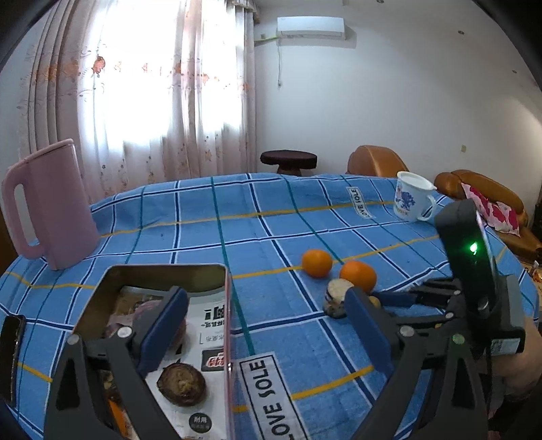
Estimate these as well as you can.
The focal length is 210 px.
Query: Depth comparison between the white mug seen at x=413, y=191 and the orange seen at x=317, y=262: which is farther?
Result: the white mug
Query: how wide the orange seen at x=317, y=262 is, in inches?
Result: 1.6 in
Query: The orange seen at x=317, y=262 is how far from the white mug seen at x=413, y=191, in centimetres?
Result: 30.8 cm
